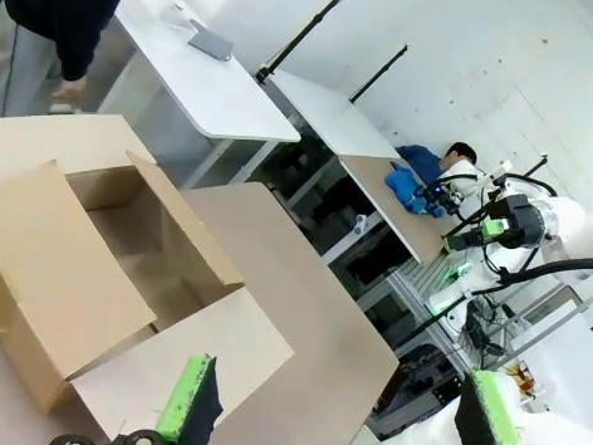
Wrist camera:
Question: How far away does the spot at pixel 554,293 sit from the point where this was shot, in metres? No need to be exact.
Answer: About 2.2m

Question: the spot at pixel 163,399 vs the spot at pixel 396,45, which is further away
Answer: The spot at pixel 396,45

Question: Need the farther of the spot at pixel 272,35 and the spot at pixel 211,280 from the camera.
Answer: The spot at pixel 272,35

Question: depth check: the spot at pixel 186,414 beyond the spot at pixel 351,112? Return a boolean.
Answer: False

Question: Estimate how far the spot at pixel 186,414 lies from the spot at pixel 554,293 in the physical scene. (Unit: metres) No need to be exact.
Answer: About 2.6m

